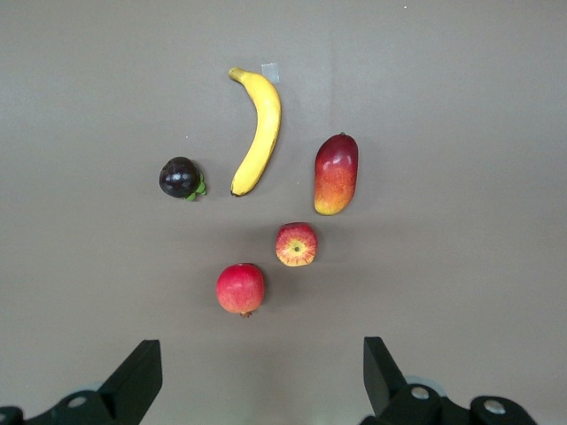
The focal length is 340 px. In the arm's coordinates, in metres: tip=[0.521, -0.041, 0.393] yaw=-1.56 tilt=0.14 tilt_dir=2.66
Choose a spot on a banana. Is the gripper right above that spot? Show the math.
Banana: at (262, 93)
Going straight down, the gripper lands at: (295, 202)
Gap right in the picture ~ -0.043 m
Gap up in the picture ~ 0.166 m
Picture right, in the arm's axes = (cos(yaw), sin(yaw)) = (cos(-1.56), sin(-1.56)) = (0.011, -1.000)
Picture up, in the arm's axes = (-sin(yaw), cos(yaw)) = (1.000, 0.011)
Move = gap right * picture right + gap up * picture up = -0.043 * (0.011, -1.000) + 0.166 * (1.000, 0.011) = (0.166, 0.045) m
Target = tip + move = (0.521, -0.041) + (0.166, 0.045) = (0.687, 0.004) m
Length of the move = sqrt(0.166**2 + 0.045**2) = 0.172 m
Lined up (within 0.02 m)? 0.172 >= 0.02, so no
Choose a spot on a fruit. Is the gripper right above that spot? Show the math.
Fruit: at (337, 155)
Going straight down, the gripper lands at: (295, 202)
Gap right in the picture ~ 0.063 m
Gap up in the picture ~ 0.076 m
Picture right, in the arm's axes = (cos(yaw), sin(yaw)) = (cos(-1.56), sin(-1.56)) = (0.011, -1.000)
Picture up, in the arm's axes = (-sin(yaw), cos(yaw)) = (1.000, 0.011)
Move = gap right * picture right + gap up * picture up = 0.063 * (0.011, -1.000) + 0.076 * (1.000, 0.011) = (0.077, -0.062) m
Target = tip + move = (0.521, -0.041) + (0.077, -0.062) = (0.598, -0.103) m
Length of the move = sqrt(0.077**2 + (-0.062)**2) = 0.099 m
Lined up (within 0.02 m)? 0.099 >= 0.02, so no
